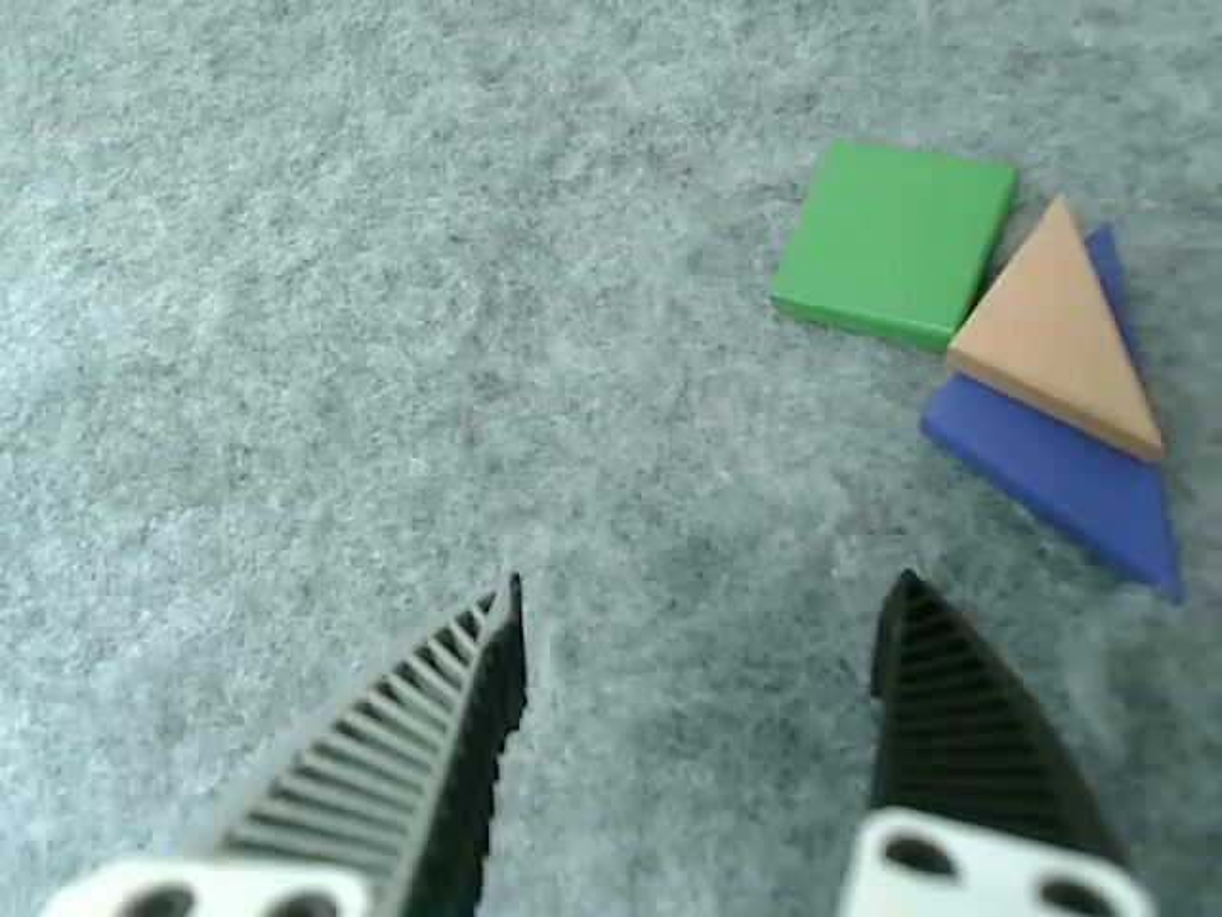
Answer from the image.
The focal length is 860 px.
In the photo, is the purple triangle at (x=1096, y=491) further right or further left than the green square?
right
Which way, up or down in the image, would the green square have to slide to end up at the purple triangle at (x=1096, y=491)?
down
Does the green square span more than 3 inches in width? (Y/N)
N
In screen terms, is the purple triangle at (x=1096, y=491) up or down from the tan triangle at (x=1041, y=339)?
down
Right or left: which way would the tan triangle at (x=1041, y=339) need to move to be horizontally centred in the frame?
left
